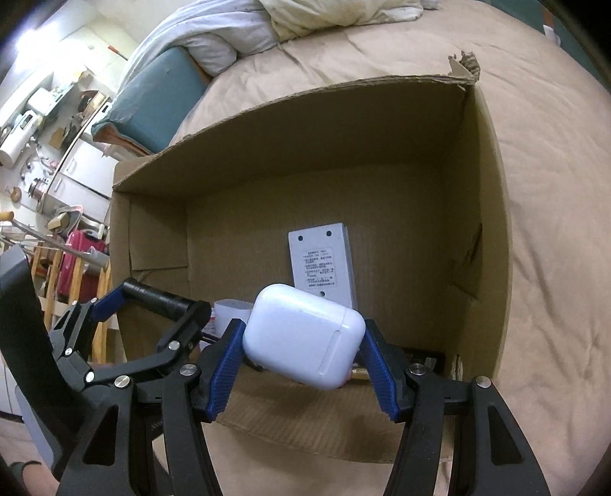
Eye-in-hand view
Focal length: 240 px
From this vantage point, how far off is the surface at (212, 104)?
18.4 inches
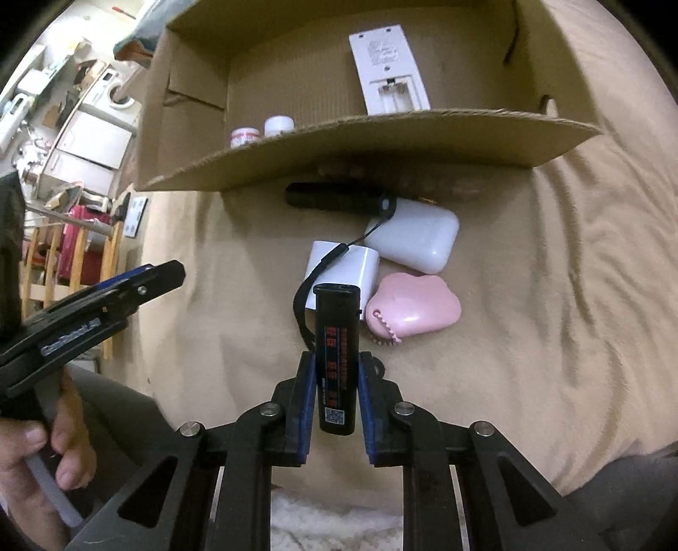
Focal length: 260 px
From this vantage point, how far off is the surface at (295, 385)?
3.7 inches
